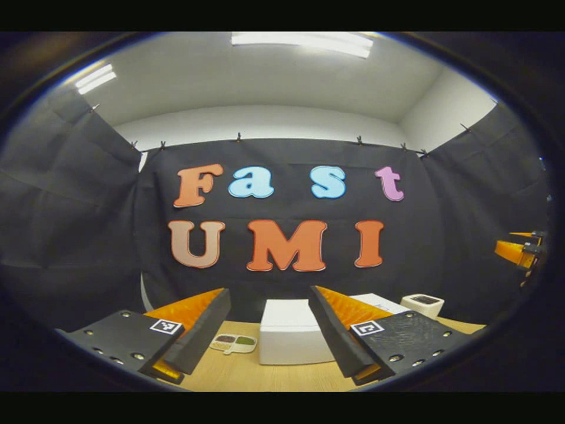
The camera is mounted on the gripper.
[request] The surface at (299, 289) and the white microwave at (290, 337): which one is nearer to the camera?
[reply] the white microwave at (290, 337)
[request] Of the two, the surface at (120, 314) and the surface at (382, 248), which one is farther back?
[reply] the surface at (382, 248)
[request] I'd like the distance from the camera to the surface at (235, 213). Report lengths in mm.
[reply] 846mm
[request] what's the real distance the surface at (299, 289) to the white microwave at (290, 337)
Report lengths in mm.
[reply] 430mm
[request] What is the distance between the camera and the surface at (301, 241)? Report lengths in mm.
[reply] 791mm
[request] Depth of the surface at (342, 278) from the viewer? Report lengths in mm.
[reply] 729mm
[request] The surface at (345, 147) — depth? Report lengths in mm.
[reply] 893mm
